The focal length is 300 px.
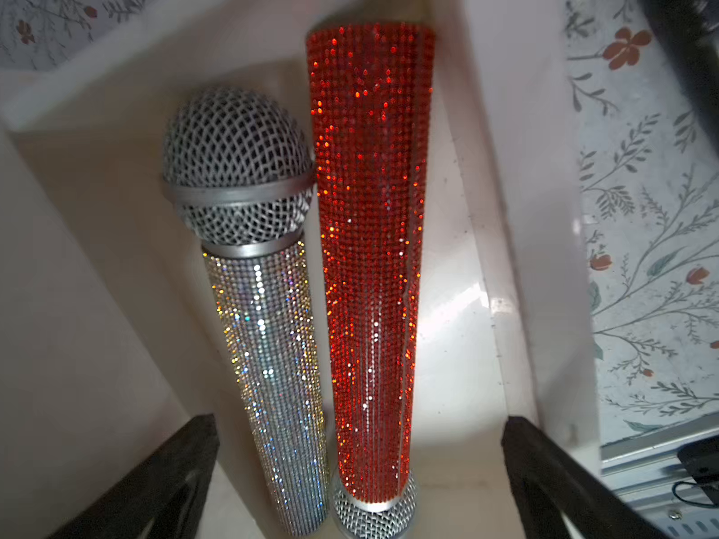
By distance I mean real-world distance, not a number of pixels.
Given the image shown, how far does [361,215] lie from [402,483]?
0.440 ft

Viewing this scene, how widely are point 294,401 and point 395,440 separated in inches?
1.92

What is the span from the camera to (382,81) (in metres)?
0.08

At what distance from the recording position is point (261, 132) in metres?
0.09

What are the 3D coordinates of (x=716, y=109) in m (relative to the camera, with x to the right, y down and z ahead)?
(0.172, -0.072, 0.143)

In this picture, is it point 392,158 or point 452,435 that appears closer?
point 392,158

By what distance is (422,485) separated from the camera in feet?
0.65

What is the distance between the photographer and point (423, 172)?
0.312 feet

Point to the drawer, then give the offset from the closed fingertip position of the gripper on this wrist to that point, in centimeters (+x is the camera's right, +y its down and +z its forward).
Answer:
(459,303), offset (5.1, -3.3, 6.0)

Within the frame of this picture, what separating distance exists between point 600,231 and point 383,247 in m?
0.18

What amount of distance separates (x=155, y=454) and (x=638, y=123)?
10.12 inches

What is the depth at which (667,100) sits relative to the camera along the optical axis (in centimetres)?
16.1

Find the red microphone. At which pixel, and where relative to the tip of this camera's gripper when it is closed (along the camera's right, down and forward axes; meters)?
(370, 256), offset (0.003, -0.053, 0.004)

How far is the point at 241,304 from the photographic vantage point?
111mm

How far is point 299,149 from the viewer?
0.325 ft

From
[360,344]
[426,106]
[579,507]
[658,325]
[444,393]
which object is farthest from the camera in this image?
[658,325]

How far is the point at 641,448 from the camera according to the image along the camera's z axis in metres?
0.26

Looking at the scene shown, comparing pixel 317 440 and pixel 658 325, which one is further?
pixel 658 325

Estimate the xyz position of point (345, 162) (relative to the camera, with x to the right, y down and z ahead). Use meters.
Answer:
(-0.004, -0.030, 0.089)
